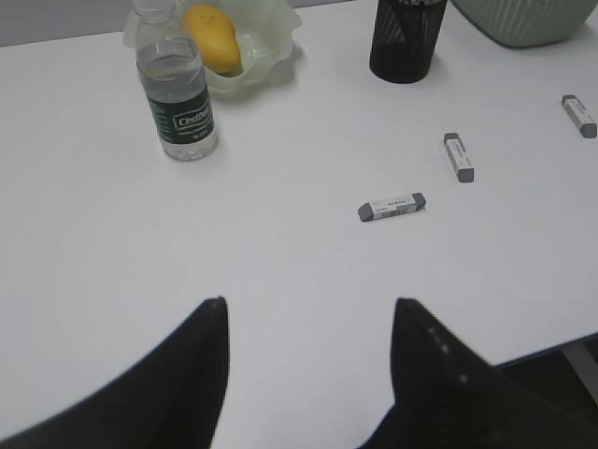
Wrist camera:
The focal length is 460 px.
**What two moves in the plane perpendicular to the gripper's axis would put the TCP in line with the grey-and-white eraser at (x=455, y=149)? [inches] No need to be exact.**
Right: 6 inches; down: 2 inches

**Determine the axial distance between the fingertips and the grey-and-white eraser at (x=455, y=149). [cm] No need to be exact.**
38 centimetres

